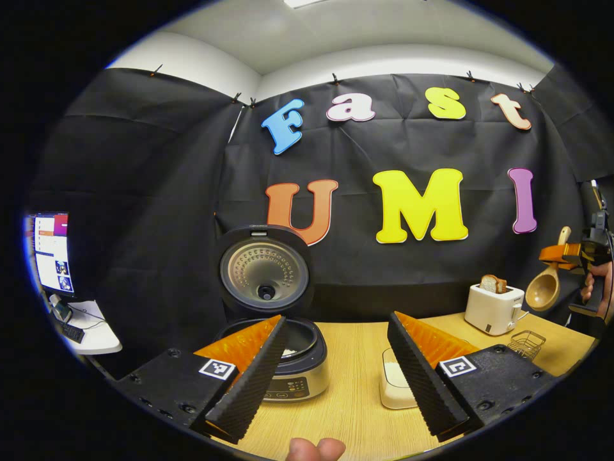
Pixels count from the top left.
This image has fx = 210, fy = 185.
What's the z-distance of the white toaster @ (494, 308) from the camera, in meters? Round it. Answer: Roughly 0.34 meters.
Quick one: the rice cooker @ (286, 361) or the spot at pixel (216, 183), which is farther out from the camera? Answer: Farther: the spot at pixel (216, 183)
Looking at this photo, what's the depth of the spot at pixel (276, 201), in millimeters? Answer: Roughly 857 millimeters.
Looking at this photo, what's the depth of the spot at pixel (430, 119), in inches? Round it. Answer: Depth: 23 inches.
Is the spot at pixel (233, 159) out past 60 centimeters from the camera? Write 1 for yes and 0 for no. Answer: 1
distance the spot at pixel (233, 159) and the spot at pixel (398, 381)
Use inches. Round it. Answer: The distance is about 46 inches.
